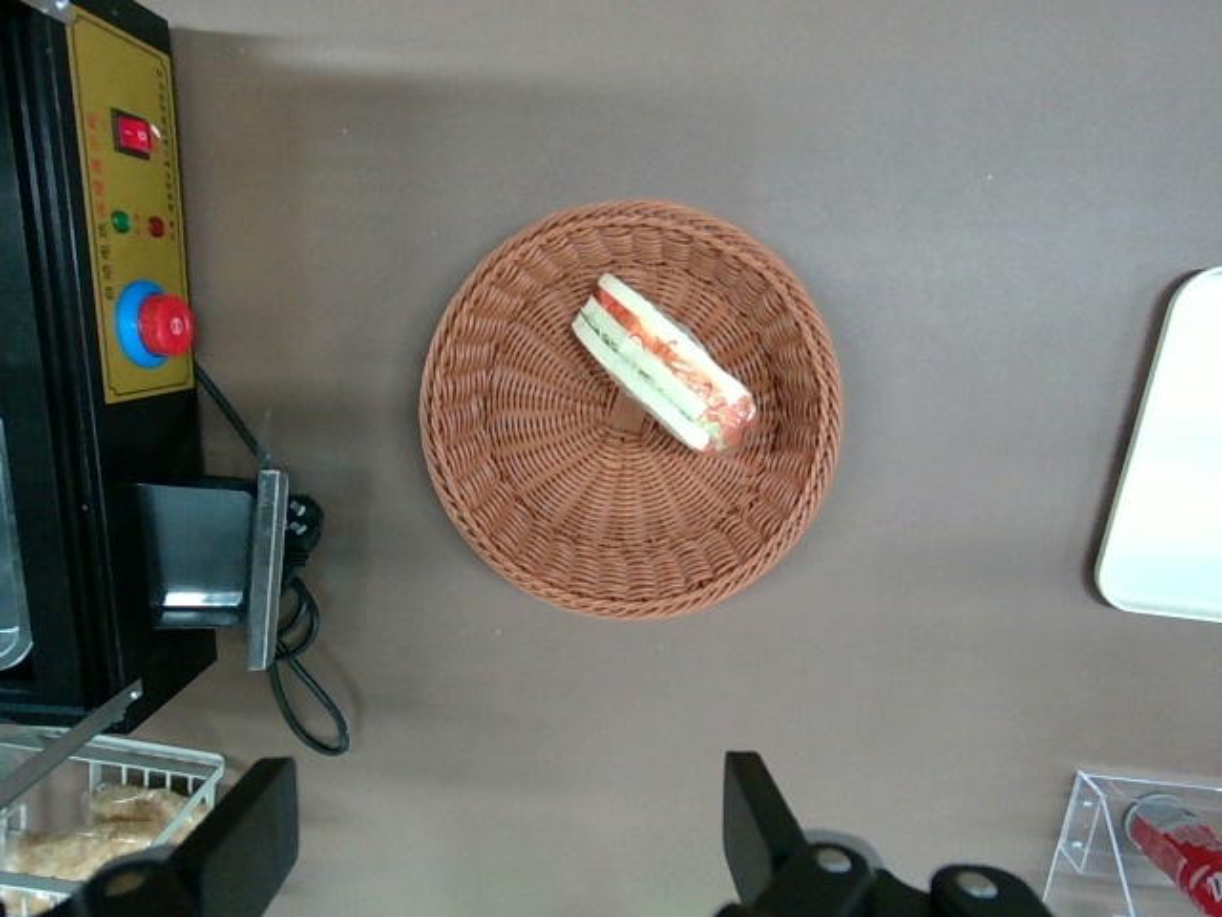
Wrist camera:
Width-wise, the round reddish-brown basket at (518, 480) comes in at 29 cm.
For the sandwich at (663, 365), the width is 5 cm.
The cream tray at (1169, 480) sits 56 cm from the camera.
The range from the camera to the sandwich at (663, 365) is 46 cm.
